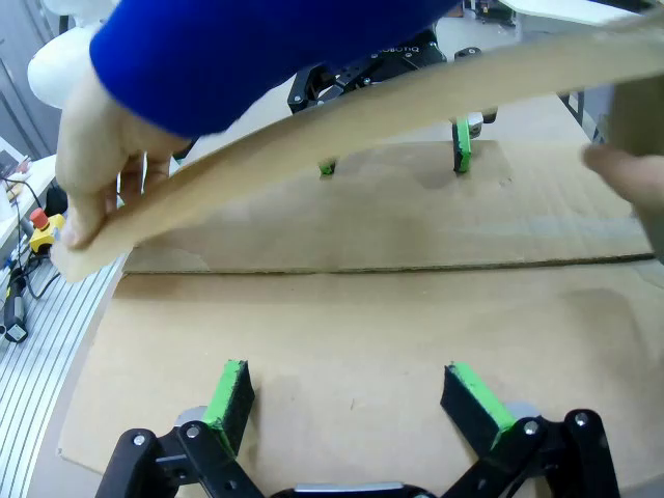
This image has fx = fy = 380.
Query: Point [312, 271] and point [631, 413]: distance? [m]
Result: 0.293 m
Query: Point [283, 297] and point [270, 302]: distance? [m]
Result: 0.013 m
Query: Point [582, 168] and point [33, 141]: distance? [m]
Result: 3.298 m
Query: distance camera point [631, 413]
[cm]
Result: 19.7 cm
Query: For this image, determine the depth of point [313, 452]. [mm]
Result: 228 mm
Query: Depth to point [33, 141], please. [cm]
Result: 216.7 cm
